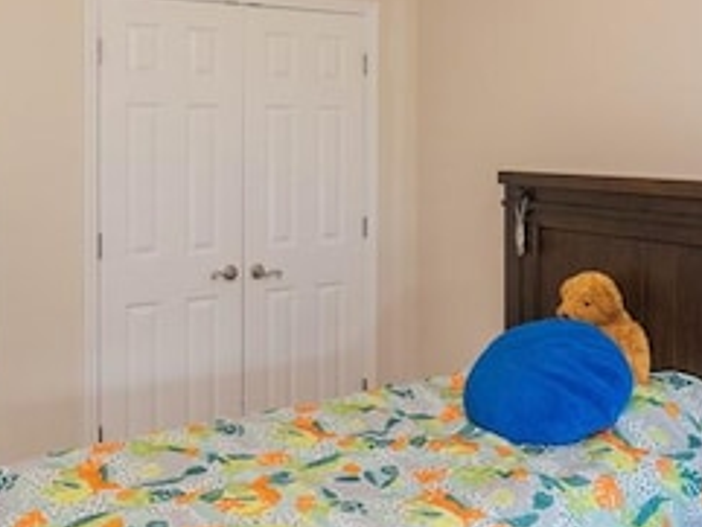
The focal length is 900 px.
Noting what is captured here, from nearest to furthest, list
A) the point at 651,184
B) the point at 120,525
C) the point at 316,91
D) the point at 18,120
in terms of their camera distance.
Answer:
the point at 120,525 < the point at 651,184 < the point at 18,120 < the point at 316,91

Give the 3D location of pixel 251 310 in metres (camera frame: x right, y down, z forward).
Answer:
(-0.41, 0.18, 3.80)

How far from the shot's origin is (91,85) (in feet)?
11.0

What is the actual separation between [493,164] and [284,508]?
2022 millimetres

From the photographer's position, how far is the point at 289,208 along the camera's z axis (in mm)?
3842

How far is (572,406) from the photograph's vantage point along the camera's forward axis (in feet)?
7.80

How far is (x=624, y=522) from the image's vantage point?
7.11 feet

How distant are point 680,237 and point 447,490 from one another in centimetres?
114

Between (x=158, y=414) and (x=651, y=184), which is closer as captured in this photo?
(x=651, y=184)

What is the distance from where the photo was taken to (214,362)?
373 cm

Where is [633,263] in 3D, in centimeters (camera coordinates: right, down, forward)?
(91, -1, 287)

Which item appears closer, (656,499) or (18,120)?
(656,499)

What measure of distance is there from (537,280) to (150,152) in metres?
1.56

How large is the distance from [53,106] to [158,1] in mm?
576

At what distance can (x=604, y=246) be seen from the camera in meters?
2.97

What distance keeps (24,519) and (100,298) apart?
1515 mm

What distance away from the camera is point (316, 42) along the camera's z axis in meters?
3.82

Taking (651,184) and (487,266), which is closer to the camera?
(651,184)

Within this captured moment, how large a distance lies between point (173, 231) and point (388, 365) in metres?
1.23

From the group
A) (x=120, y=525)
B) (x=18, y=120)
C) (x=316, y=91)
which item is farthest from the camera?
(x=316, y=91)

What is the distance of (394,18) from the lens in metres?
4.02

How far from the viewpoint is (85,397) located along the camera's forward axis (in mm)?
3457

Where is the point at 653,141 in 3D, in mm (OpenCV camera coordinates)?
(1024, -416, 2967)
